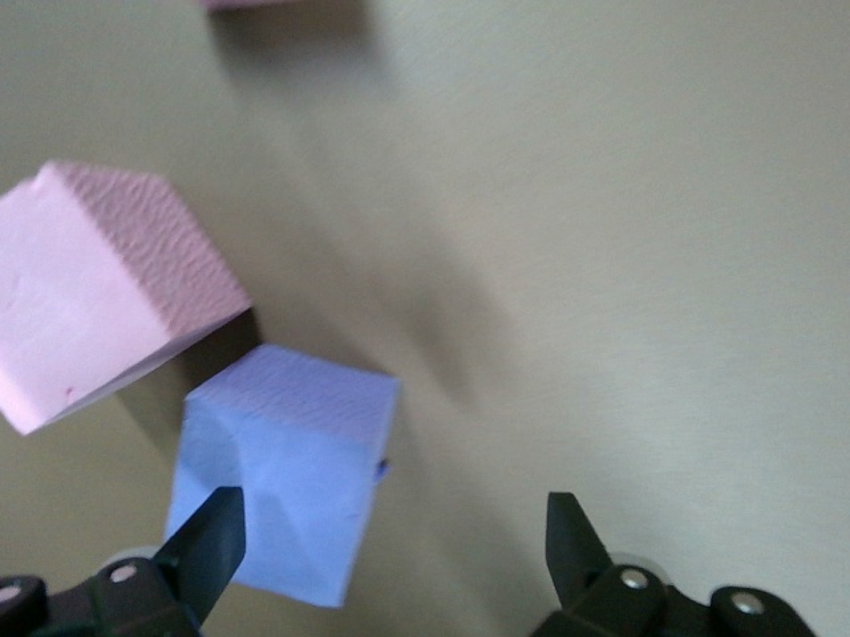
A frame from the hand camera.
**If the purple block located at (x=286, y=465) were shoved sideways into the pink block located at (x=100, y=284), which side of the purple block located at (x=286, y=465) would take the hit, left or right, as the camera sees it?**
left

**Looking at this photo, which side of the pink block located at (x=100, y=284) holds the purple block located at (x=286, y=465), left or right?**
right

